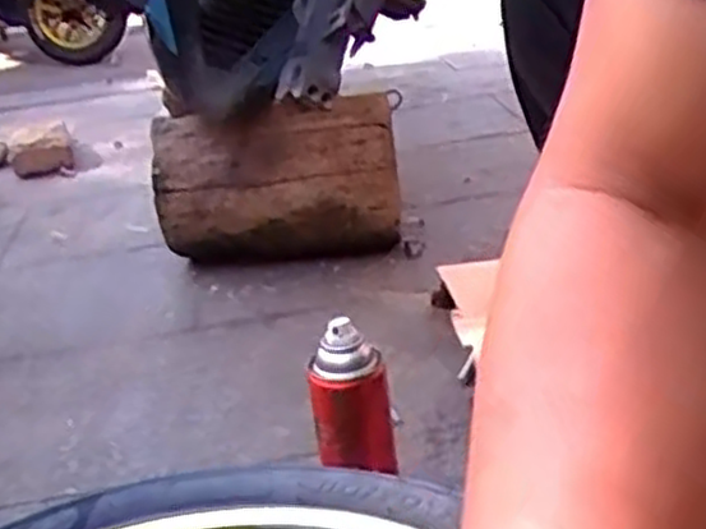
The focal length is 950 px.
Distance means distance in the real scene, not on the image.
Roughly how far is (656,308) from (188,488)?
15.76 inches

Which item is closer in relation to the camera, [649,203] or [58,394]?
[649,203]

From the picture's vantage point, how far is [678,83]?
301mm

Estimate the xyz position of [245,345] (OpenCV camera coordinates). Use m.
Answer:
(-0.126, 0.095, 1.118)

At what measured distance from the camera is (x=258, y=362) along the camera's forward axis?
1.065 metres

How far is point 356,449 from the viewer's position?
0.708m

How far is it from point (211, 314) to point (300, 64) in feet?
1.383

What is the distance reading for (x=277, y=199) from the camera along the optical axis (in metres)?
1.238

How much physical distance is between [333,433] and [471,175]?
953mm

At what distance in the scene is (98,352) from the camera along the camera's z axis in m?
1.142

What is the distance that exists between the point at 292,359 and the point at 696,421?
77.9 cm

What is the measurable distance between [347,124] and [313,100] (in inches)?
14.22

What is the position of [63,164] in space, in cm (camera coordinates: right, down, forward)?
(-61.8, -21.3, 203.7)

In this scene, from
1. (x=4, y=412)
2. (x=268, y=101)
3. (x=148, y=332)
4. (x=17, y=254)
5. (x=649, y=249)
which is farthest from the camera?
(x=17, y=254)

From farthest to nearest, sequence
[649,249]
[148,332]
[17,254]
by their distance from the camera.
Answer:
[17,254] > [148,332] > [649,249]

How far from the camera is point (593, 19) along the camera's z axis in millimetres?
338

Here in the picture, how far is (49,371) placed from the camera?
111.3cm

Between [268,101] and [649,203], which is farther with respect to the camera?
[268,101]

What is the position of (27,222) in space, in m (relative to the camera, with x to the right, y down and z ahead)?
(-0.574, -0.073, 1.685)

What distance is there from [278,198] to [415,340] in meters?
0.269

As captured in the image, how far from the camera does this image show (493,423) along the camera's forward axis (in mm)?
311

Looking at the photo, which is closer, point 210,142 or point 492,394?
point 492,394

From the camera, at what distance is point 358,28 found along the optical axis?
0.902 metres
